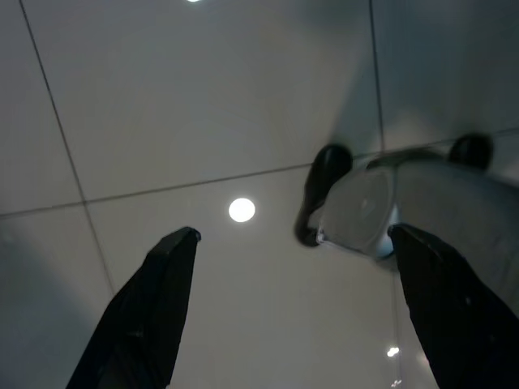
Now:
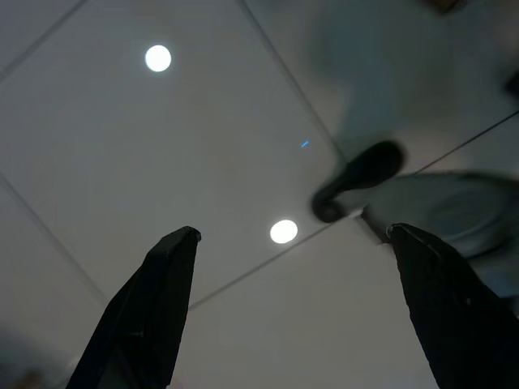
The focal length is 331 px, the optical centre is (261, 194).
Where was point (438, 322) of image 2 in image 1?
on the gripper
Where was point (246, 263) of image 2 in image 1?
[277, 147]
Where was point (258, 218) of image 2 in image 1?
[310, 106]
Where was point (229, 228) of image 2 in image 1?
[276, 104]
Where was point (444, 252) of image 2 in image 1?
on the gripper
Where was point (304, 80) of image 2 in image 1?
out of view
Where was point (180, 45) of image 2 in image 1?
out of view
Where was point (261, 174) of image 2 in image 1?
[335, 62]
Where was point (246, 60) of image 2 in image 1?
out of view
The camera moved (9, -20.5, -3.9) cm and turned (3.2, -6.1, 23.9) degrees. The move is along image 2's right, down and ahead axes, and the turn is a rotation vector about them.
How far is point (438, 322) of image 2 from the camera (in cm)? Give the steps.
Match in image 1: it moves with the camera, so can't triangulate
Depth ≈ 8.0 cm
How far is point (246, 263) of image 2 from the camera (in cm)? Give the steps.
Match in image 1: (277, 147)
Lens distortion: small
Without the rotation = (277, 147) rotated by (-3.2, 6.1, -23.9) degrees = (295, 155)
Shift in y = 155 - 263 = -108 px
Pixels from centre = 155 - 194 = -39 px
Depth = (focal length * move down - pixels from centre * move ahead) / shift = (331 * (-20.5) - (-39) * (-3.9)) / (-108) = (-6785.5 - 152.1) / (-108) = -6937.6 / (-108) = 64.2 cm
